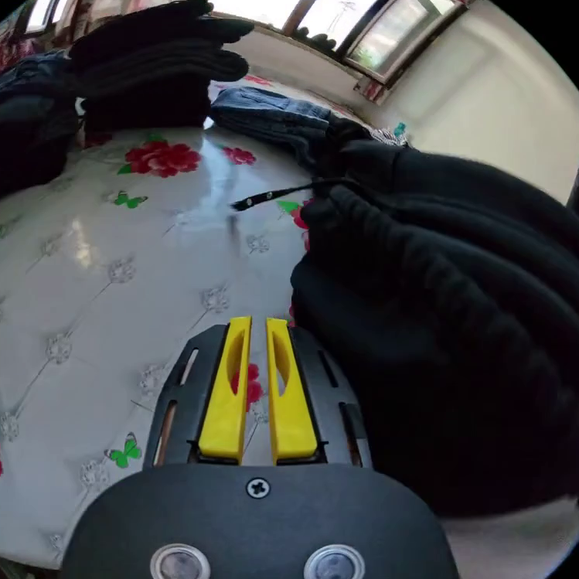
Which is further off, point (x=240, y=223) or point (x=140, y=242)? point (x=240, y=223)
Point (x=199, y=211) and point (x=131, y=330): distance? 192mm
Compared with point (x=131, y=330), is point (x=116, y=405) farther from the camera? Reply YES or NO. NO
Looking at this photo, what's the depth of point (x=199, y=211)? 289mm
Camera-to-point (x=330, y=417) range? 67mm
